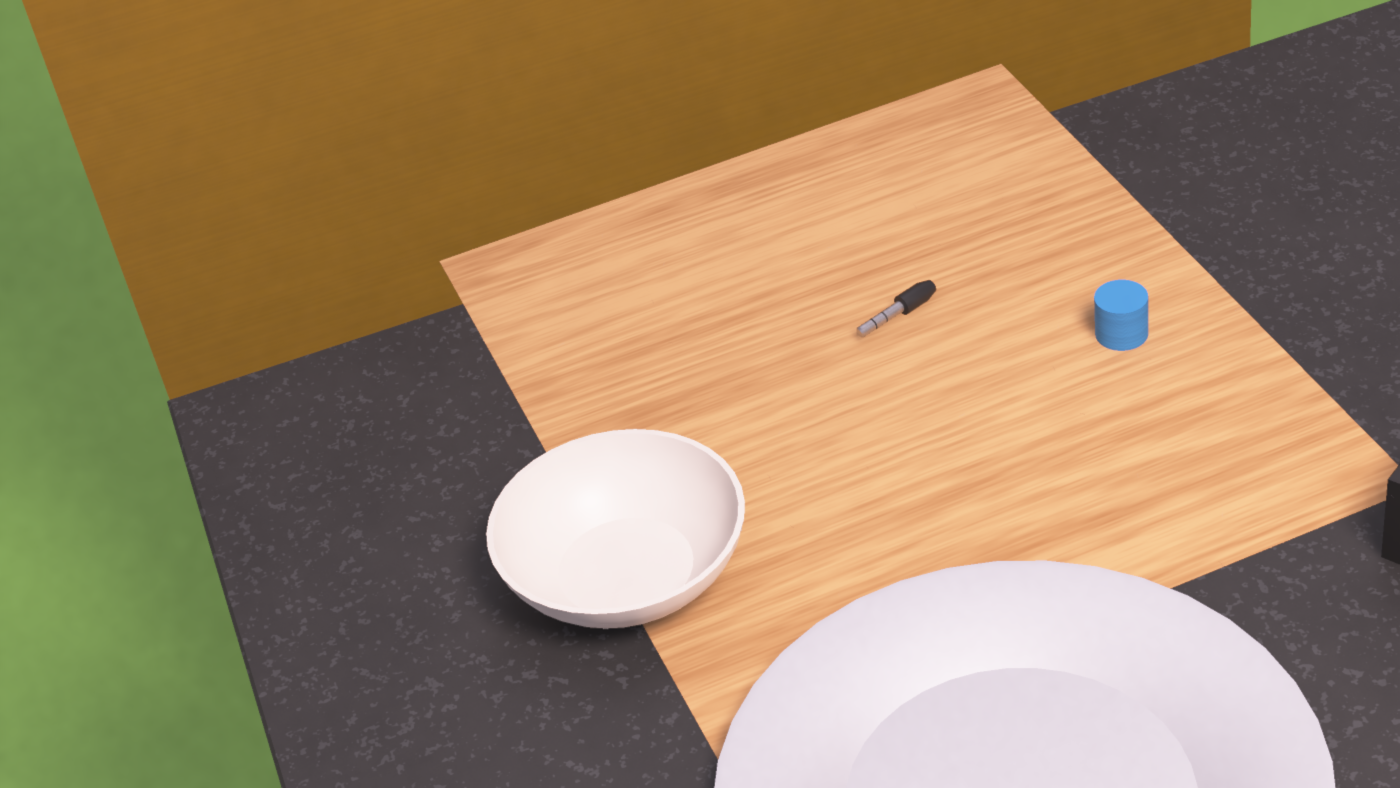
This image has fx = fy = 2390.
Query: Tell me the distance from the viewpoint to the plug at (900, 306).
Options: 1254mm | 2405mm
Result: 1254mm
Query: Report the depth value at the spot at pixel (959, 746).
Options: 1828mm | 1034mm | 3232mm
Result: 1034mm
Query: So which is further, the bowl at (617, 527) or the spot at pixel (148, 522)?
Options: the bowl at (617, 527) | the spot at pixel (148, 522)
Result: the spot at pixel (148, 522)
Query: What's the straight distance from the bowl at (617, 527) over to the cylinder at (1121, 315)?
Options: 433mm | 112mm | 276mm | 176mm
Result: 276mm
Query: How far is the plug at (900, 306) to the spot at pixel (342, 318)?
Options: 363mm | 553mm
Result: 553mm
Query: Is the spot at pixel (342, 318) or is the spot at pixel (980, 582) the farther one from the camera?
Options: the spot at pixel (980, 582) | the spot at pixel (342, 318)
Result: the spot at pixel (342, 318)
